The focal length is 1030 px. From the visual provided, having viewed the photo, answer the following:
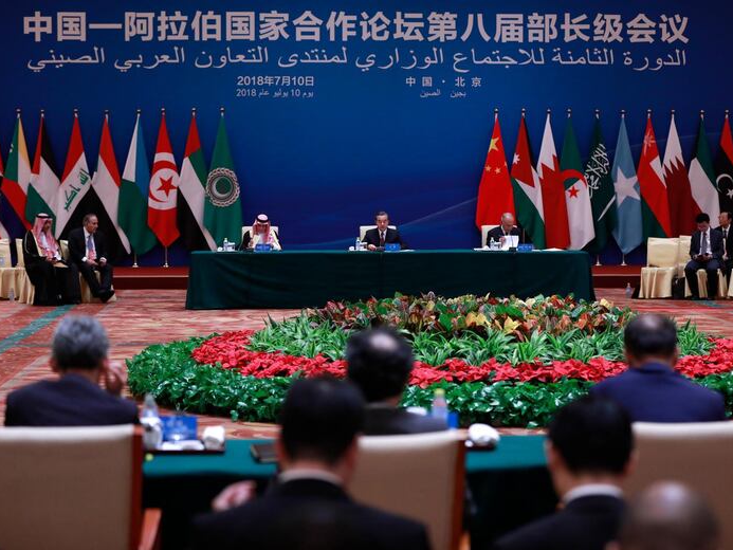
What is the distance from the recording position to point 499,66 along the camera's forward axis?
1465 centimetres

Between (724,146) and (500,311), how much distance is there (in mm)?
9034

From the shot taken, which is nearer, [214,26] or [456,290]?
[456,290]

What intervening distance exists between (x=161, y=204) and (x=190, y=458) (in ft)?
38.8

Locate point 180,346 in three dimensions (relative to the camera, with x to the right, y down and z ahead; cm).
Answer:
(-130, 50, 718)

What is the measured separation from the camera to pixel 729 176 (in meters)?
14.4

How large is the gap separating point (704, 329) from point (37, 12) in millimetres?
10080

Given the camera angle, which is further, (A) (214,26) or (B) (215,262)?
(A) (214,26)

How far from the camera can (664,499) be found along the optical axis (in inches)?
50.8

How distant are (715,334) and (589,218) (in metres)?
5.90

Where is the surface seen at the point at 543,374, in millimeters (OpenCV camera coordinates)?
(953, 539, 5560)

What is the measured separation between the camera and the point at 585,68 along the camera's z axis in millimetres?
14672

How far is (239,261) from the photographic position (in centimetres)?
1120

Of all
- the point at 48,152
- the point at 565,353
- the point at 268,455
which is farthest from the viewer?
the point at 48,152

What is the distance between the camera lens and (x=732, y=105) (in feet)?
48.3

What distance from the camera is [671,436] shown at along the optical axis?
2467 mm

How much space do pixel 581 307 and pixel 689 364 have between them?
3.68 ft

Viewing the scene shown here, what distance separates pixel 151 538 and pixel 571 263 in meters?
8.90

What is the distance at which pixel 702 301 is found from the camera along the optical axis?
12185 millimetres

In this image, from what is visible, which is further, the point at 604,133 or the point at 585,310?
the point at 604,133

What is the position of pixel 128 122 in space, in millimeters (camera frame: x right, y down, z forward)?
(-3344, -2148, 14501)

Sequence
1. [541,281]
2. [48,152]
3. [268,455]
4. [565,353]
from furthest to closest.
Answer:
[48,152]
[541,281]
[565,353]
[268,455]

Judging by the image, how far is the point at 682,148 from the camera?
14645 mm
